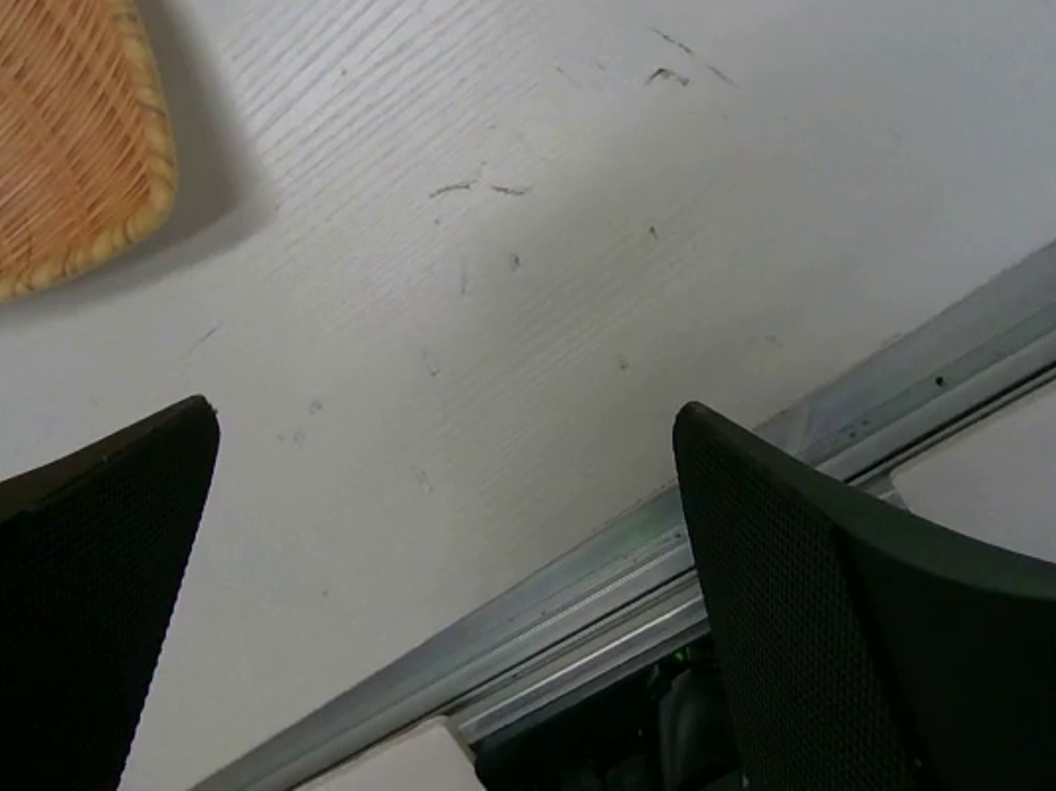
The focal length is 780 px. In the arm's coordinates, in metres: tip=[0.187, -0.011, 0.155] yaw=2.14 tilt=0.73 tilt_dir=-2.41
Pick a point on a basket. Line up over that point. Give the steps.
Basket: at (6, 137)
Going straight down, the gripper lands at: (513, 307)
Gap right in the picture ≈ -0.195 m
Gap up in the picture ≈ 0.062 m
Picture right, in the arm's axes = (cos(yaw), sin(yaw)) = (cos(2.14), sin(2.14)) = (-0.539, 0.842)
Picture up, in the arm's axes = (-sin(yaw), cos(yaw)) = (-0.842, -0.539)
Move = gap right × picture right + gap up × picture up = -0.195 × (-0.539, 0.842) + 0.062 × (-0.842, -0.539) = (0.053, -0.198) m
New position = tip + move = (0.187, -0.011) + (0.053, -0.198) = (0.240, -0.209) m
Length of the move = √(0.053² + (-0.198)²) = 0.205 m
Lined up already (within 0.02 m)? 0.205 ≥ 0.02, so no
